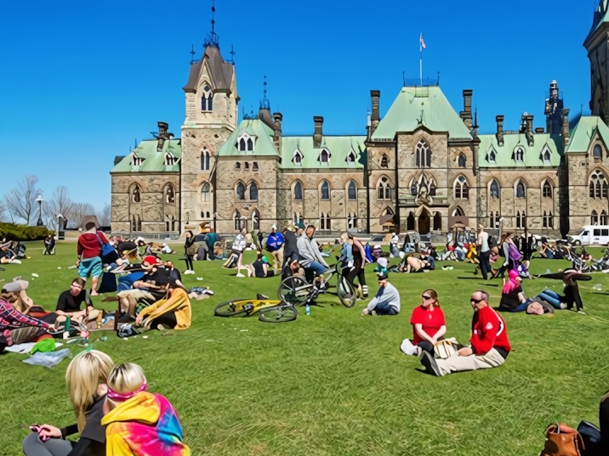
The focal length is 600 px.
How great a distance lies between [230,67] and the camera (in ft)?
240

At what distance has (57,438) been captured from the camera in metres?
6.50

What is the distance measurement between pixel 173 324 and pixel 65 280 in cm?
1124

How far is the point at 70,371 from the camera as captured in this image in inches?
230

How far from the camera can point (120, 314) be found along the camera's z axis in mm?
13422

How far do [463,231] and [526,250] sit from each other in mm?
25130

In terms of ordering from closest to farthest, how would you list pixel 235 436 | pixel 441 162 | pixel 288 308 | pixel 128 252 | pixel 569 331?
pixel 235 436, pixel 569 331, pixel 288 308, pixel 128 252, pixel 441 162

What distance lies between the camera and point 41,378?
33.2 ft

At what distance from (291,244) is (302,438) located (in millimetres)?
10745

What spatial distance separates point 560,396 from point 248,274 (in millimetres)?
17612

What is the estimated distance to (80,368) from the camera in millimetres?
5818

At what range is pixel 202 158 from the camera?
70029mm

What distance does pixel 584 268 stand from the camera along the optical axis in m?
24.9

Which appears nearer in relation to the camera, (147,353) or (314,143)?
(147,353)

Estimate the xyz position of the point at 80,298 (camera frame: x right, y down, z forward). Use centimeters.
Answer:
(-485, 156, 1459)

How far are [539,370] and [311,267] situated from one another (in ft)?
29.7

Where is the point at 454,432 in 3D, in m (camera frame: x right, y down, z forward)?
(1.80, 2.45, 6.98)

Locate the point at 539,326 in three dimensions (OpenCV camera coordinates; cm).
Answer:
(520, 219, 1256)

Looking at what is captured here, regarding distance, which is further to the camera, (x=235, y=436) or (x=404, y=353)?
(x=404, y=353)

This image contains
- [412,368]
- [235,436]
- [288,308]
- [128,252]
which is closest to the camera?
[235,436]

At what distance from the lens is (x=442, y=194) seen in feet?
198

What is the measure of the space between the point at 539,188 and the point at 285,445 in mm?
61574

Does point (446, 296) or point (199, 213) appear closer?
point (446, 296)
